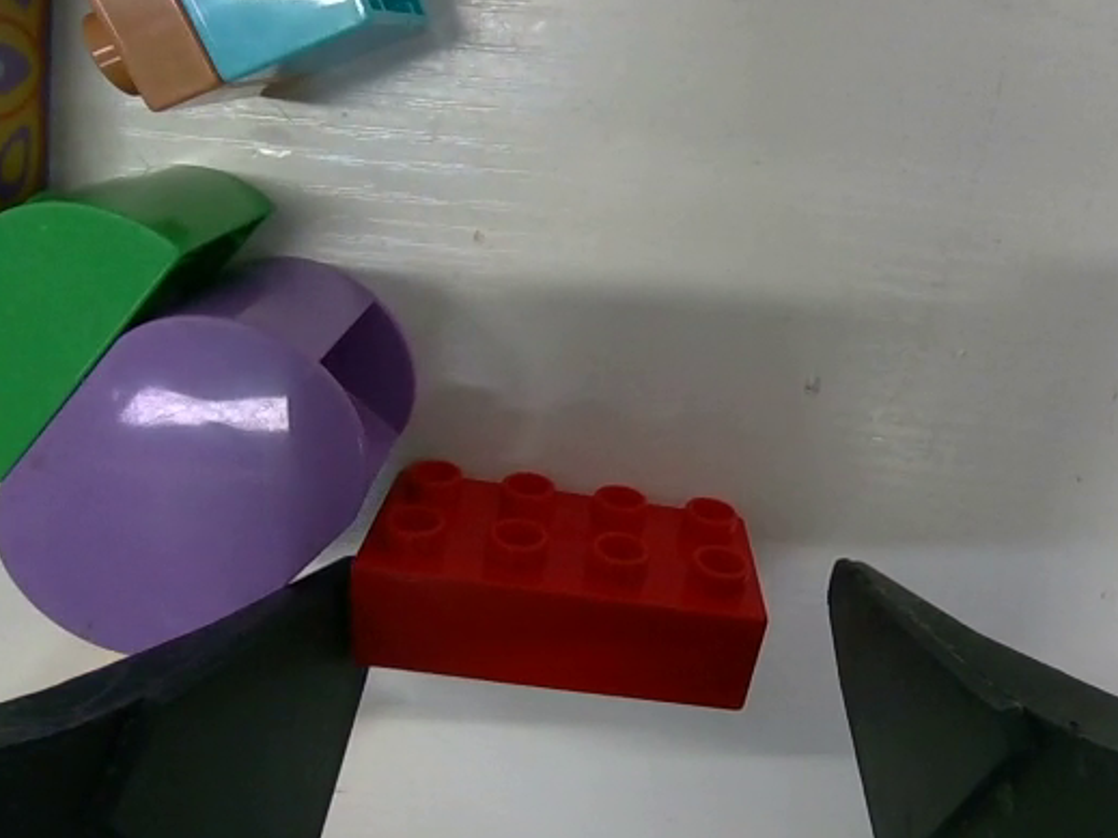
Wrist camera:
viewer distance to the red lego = 0.12 m
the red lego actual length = 0.06 m
